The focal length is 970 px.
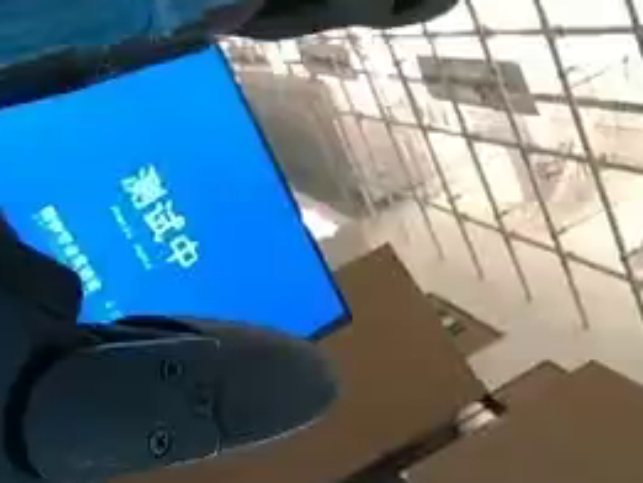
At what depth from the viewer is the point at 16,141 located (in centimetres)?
112.2

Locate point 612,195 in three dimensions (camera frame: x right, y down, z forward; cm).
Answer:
(135.4, -20.9, 460.4)

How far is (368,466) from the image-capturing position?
360.1 centimetres

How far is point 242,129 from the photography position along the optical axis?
4.168 feet

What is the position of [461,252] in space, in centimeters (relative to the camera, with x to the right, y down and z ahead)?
(81.3, 6.9, 569.7)

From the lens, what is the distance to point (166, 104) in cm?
121.0

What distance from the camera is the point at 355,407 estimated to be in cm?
363.0

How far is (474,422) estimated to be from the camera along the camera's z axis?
12.248 feet

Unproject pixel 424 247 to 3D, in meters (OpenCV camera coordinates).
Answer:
(0.618, 0.042, 5.883)

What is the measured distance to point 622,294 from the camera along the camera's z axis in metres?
4.63

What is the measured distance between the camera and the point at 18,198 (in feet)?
3.73

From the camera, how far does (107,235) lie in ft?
3.96
